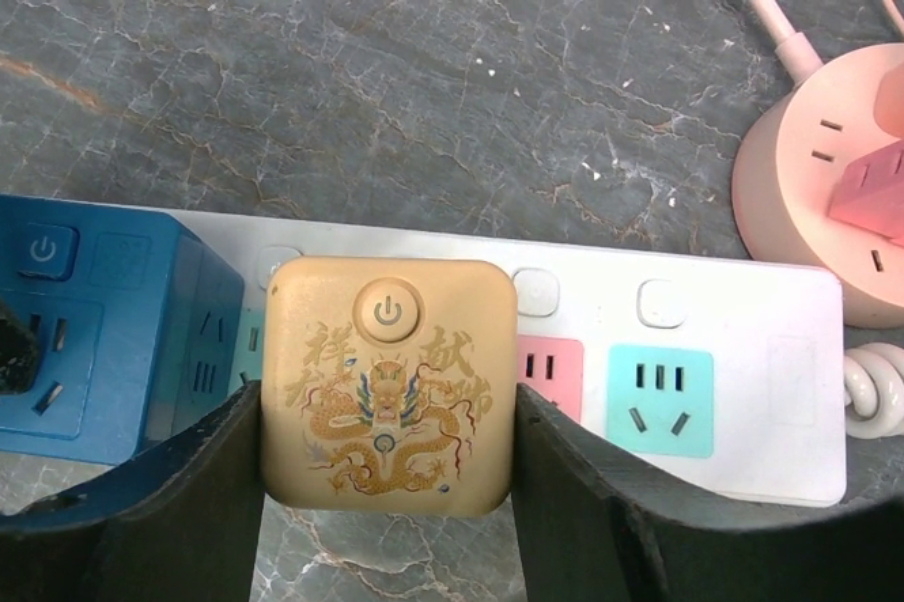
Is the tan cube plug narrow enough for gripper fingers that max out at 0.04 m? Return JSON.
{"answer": false}
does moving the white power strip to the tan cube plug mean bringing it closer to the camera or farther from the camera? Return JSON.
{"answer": "closer"}
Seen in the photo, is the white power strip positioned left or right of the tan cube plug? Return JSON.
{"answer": "right"}
